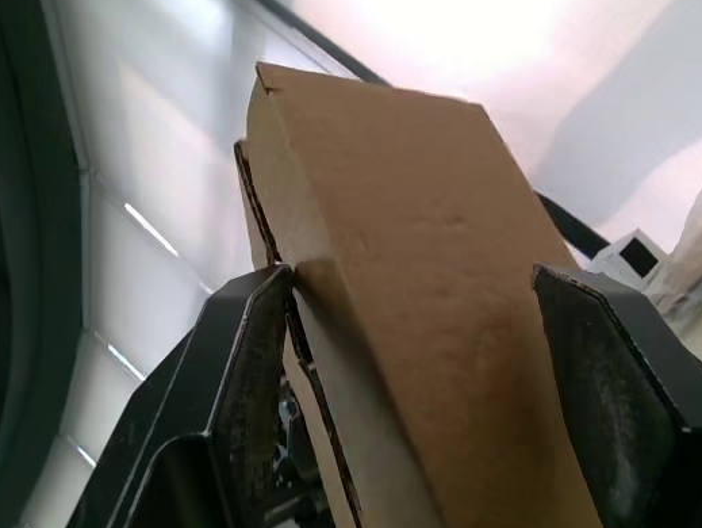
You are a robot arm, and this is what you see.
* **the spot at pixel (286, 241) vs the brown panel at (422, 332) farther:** the spot at pixel (286, 241)
